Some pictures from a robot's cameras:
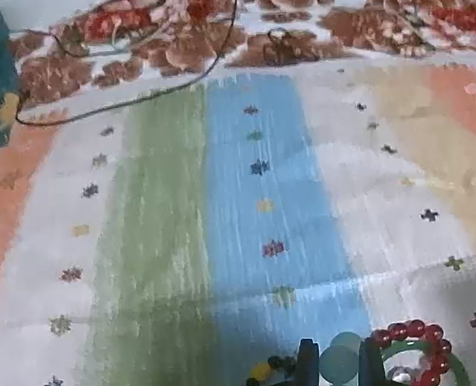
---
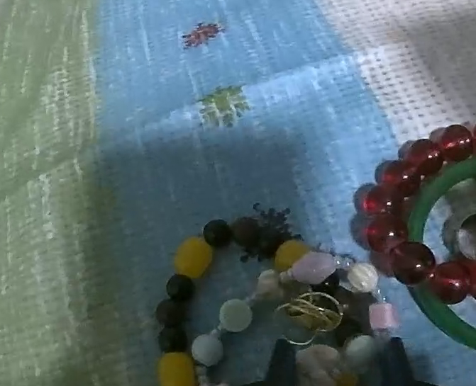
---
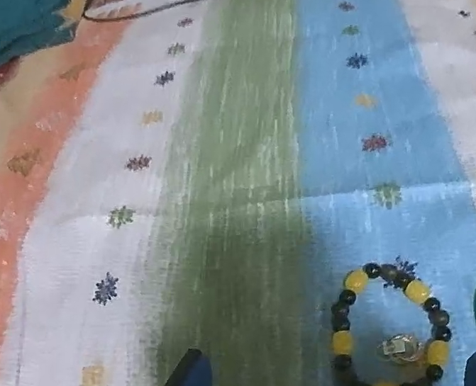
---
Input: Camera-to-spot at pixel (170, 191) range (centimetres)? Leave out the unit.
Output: 32.2
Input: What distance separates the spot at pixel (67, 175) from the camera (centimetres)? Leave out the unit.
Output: 36.1
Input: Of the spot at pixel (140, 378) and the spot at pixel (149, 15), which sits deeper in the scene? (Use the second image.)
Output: spot at pixel (149, 15)
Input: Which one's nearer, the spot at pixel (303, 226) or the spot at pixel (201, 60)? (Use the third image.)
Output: spot at pixel (303, 226)
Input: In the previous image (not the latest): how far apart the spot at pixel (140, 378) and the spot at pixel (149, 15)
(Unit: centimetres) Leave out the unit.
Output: 18.3
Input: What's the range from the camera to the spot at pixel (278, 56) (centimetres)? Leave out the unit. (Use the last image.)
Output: 41.6
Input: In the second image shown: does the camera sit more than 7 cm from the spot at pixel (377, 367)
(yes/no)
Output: Yes.
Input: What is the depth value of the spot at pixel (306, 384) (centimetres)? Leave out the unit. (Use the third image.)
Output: 20.9
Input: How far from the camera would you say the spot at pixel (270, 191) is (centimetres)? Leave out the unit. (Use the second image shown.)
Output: 15.8
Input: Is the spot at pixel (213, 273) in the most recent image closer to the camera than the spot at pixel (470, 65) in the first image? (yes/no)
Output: Yes.
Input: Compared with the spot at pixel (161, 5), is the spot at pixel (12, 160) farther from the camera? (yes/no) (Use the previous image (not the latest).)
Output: No.
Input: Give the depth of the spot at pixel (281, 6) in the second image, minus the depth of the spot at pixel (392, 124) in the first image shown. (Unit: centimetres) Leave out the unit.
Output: -29.4
